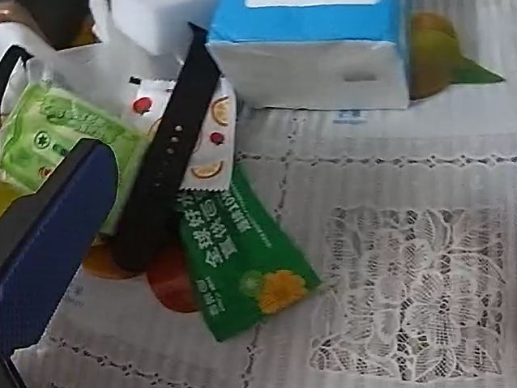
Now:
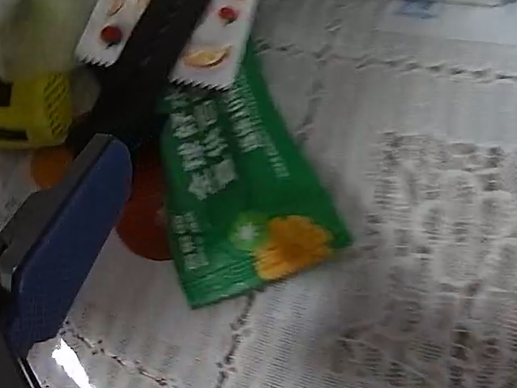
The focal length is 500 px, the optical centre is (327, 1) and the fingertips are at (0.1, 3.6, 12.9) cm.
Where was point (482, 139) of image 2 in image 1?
[401, 206]
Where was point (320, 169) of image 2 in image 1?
[294, 237]
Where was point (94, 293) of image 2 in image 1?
[147, 342]
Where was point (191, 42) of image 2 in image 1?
[193, 161]
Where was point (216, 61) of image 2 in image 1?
[214, 172]
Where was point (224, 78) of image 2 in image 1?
[221, 183]
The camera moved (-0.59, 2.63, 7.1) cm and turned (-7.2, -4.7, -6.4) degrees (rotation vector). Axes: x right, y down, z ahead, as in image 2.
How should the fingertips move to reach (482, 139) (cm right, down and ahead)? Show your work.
Same point in image 1: (401, 206)
Lens distortion: too large to triangulate
Estimated depth ~ 14.4 cm
Right of the camera ~ 4.7 cm
Down from the camera ~ 4.2 cm
Offset = (right, down, depth) - fingertips = (4.7, 4.2, 14.4) - (0.1, 3.6, 12.9) = (4.6, 0.6, 1.5) cm
Between the fingers? maybe
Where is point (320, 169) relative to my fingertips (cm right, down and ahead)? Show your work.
Same point in image 1: (294, 237)
Lens distortion: too large to triangulate
Estimated depth ~ 14.8 cm
Right of the camera ~ -0.2 cm
Down from the camera ~ 5.2 cm
Offset = (right, down, depth) - fingertips = (-0.2, 5.2, 14.8) - (0.1, 3.6, 12.9) = (-0.3, 1.6, 1.9) cm
Between the fingers? no
